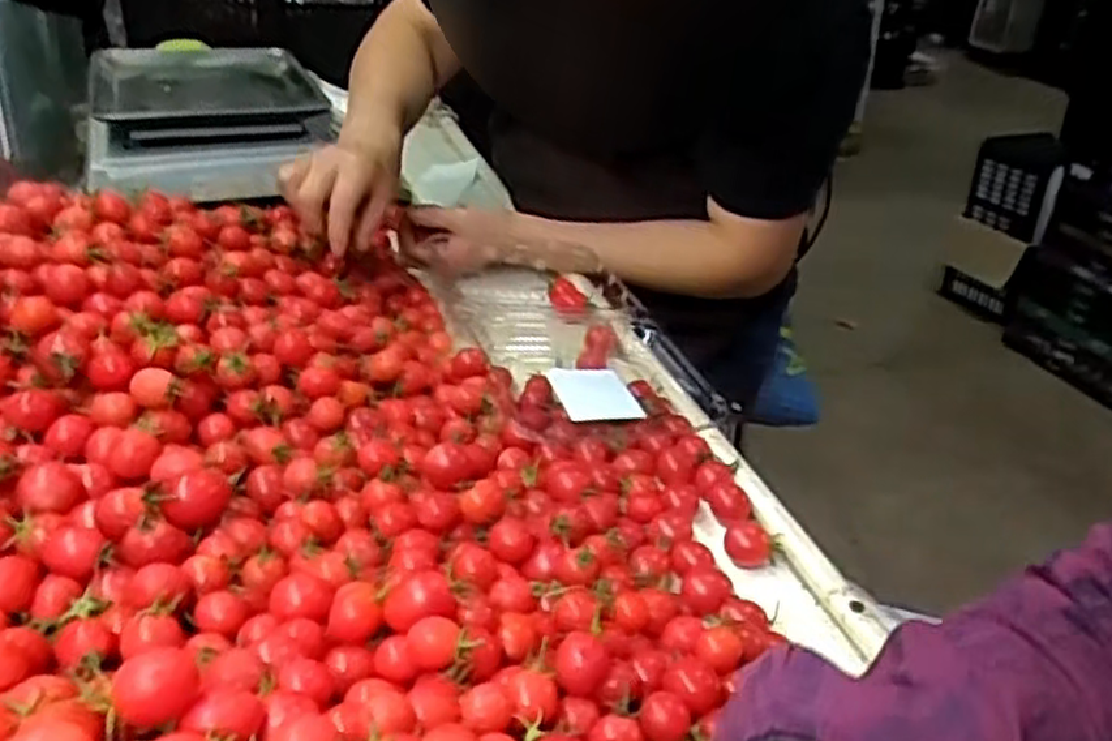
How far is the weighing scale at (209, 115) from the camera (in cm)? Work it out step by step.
Opposite edges: (86, 121), (332, 127)
Physical size ≈ 29.6 cm
Apparent size = sqrt((332 - 86)^2 + (127 - 121)^2) = 246 px
Focal length ≈ 960 px
Depth = focal length * physical size / apparent size = 960 * 29.6 / 246 = 115.5 cm
